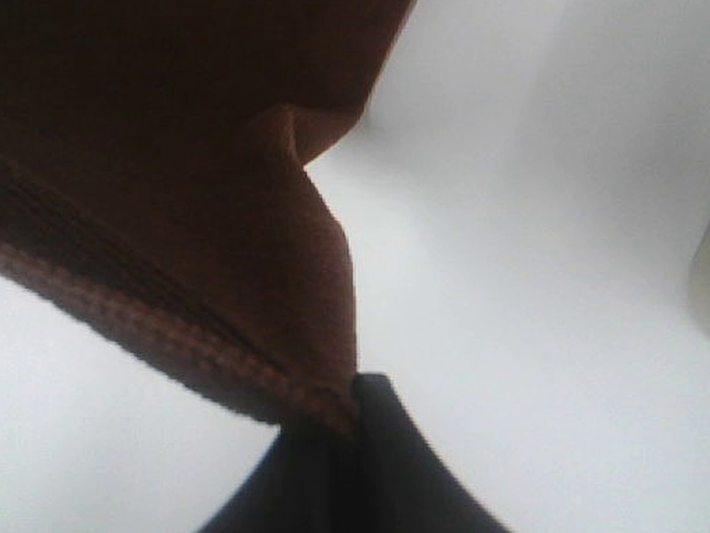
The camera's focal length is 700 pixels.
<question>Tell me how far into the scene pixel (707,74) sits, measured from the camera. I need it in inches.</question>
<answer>11.9 inches</answer>
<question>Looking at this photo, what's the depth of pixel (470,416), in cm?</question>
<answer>33.4 centimeters</answer>
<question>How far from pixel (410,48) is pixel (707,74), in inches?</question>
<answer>5.0 inches</answer>
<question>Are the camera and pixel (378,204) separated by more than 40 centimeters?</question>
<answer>No</answer>
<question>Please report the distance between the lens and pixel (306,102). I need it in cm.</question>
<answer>30.4 centimeters</answer>
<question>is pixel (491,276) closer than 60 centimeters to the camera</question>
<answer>Yes</answer>
